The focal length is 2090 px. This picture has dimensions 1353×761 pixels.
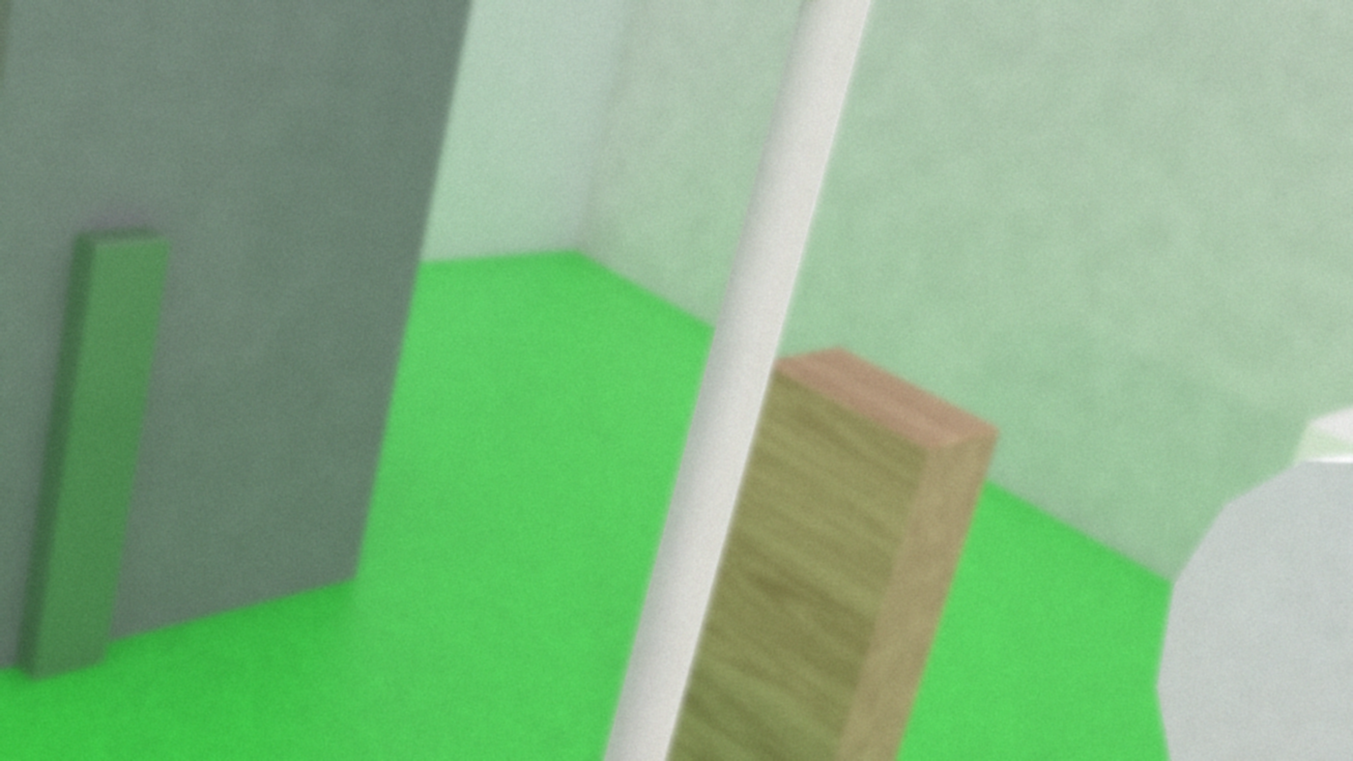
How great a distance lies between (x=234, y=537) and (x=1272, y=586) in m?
2.095

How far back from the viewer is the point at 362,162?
2.325m

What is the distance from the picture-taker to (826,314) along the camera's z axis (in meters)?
3.643

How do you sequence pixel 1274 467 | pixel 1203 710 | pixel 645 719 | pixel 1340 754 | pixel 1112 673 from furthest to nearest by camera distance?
1. pixel 1274 467
2. pixel 1112 673
3. pixel 1203 710
4. pixel 1340 754
5. pixel 645 719

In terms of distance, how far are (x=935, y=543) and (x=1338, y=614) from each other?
1270 millimetres

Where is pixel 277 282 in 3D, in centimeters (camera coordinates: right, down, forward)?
(-43.9, -10.8, 230.3)

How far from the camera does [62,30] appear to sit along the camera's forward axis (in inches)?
77.40

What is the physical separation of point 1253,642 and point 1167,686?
0.026 meters

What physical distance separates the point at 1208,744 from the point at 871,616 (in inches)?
48.27

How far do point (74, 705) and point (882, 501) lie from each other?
101.4cm

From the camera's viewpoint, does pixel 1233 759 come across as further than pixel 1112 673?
No

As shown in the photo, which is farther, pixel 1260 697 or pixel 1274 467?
pixel 1274 467

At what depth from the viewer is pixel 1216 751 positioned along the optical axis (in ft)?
1.436

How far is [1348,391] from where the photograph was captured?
2994mm

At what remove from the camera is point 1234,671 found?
1.422ft

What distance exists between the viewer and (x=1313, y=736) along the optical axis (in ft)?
1.369

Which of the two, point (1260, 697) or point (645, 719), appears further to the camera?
point (1260, 697)

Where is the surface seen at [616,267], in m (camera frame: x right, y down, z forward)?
(-0.115, -0.217, 3.988)

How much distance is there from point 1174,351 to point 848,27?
117.28 inches

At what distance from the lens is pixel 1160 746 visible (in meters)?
2.709

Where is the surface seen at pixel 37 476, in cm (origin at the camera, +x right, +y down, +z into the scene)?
(-66.2, 10.0, 216.3)

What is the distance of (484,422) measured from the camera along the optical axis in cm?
316.9

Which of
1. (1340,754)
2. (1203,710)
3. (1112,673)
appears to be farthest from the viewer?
(1112,673)
